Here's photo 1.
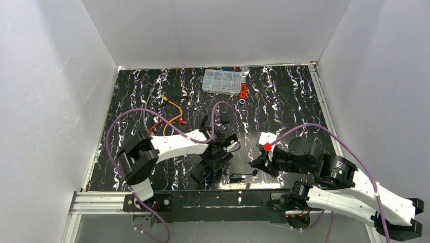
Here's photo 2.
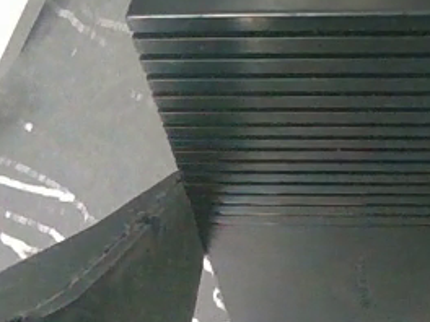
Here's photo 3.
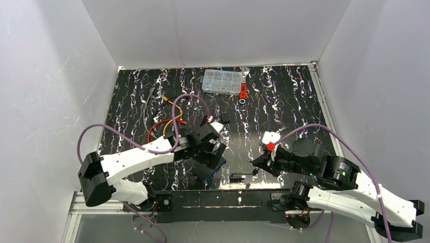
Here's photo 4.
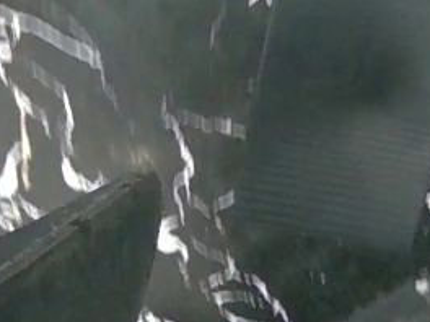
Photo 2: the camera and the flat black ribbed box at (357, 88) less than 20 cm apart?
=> Yes
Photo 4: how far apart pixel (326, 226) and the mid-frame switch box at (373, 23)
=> Best guess: 8.4 cm.
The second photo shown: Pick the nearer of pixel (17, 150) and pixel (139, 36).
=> Pixel (139, 36).
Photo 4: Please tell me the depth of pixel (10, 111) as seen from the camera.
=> Close to 27.3 cm.
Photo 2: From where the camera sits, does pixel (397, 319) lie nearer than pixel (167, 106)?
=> No
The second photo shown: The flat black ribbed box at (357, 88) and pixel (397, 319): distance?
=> That's roughly 6.7 cm.
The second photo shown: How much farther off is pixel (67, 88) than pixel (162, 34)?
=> Something like 7.1 cm.
